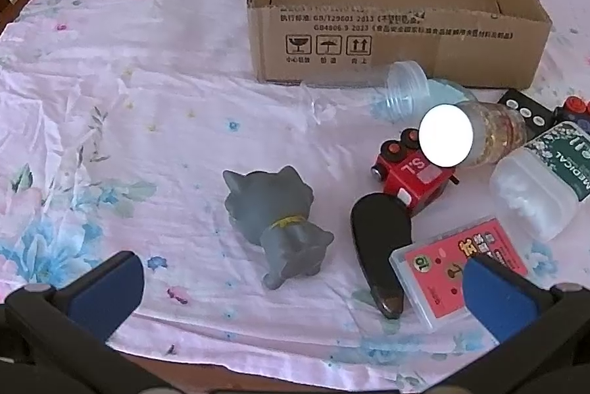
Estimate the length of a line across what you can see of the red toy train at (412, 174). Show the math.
Actual size: about 5.2 cm
Opposite edges: (382, 143), (435, 199)
Apparent size = sqrt((435 - 382)^2 + (199 - 143)^2) = 77 px
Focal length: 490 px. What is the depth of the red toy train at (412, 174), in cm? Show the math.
Distance from the camera = focal length * actual size / apparent size = 490 * 5.2 / 77 = 33.1 cm
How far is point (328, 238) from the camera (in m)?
0.276
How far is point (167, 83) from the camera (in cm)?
41.3
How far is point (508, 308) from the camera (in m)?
0.108
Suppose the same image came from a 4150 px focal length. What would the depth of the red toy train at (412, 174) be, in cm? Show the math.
Distance from the camera = focal length * actual size / apparent size = 4150 * 5.2 / 77 = 280.3 cm
